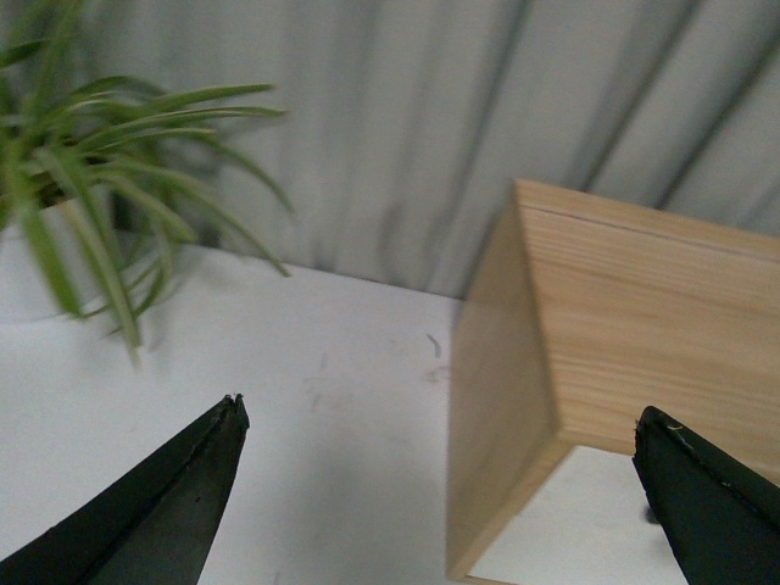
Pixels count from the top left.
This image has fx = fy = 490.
With respect to the gripper, is the potted green plant located on the left or on the right?
Answer:
Hmm, left.
How much further along its pointing direction must the tool tip go to reach the level of the potted green plant?
Answer:
That'd be 11.3 inches.
